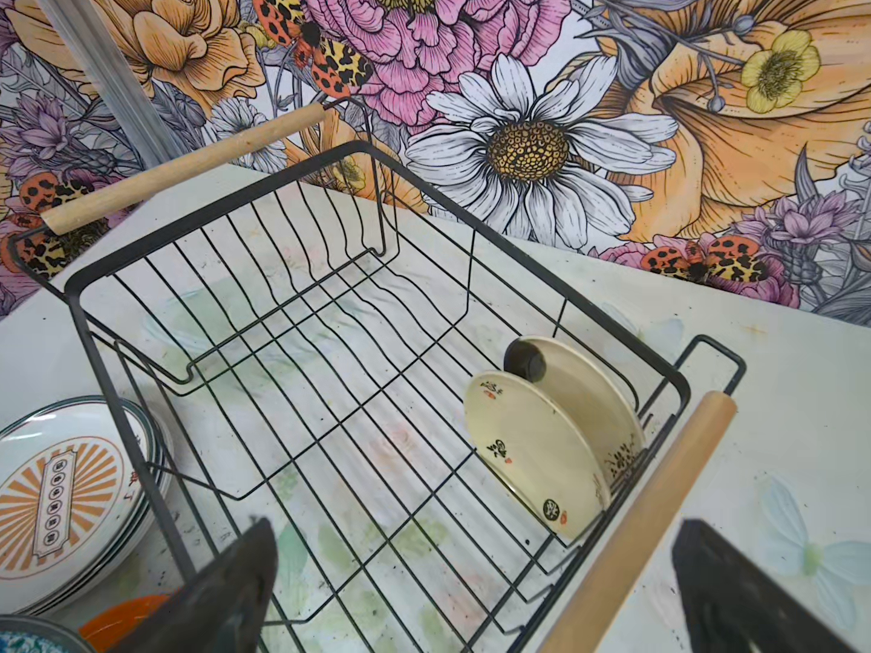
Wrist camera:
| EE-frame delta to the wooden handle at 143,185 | Left 28 centimetres, up 2 centimetres, forward 30 centimetres |
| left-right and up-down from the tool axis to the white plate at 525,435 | Right 5 centimetres, down 16 centimetres |
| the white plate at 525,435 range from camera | 35 centimetres |
